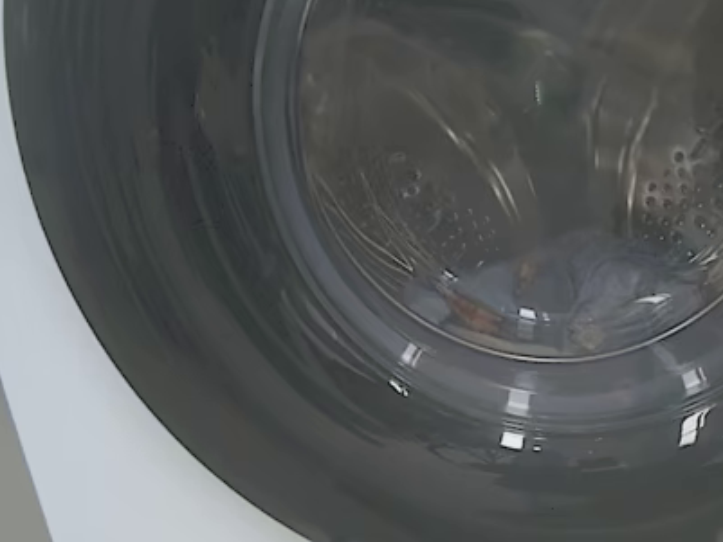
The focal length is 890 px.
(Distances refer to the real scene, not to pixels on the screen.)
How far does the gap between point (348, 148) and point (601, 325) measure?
0.520 ft

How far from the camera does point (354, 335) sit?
47.0 centimetres

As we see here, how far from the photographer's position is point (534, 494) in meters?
0.441

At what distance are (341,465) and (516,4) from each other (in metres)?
0.239

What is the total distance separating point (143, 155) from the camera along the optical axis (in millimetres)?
416

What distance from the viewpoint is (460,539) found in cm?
44.8

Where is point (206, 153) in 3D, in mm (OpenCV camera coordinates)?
(-66, -50, 430)

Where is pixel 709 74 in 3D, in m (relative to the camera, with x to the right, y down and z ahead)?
(0.163, -0.094, 0.408)

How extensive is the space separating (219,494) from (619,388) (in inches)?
9.05

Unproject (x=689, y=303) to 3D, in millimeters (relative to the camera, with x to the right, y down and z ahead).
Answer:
(172, 16, 447)

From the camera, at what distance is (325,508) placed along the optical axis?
0.457 metres

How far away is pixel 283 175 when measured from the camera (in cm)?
45.1

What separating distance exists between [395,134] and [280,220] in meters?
0.070

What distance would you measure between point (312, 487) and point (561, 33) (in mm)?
254

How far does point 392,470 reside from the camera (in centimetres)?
45.1

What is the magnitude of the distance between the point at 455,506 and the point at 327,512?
0.216ft

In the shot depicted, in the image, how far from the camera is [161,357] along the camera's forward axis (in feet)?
1.446

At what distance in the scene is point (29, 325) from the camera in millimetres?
487
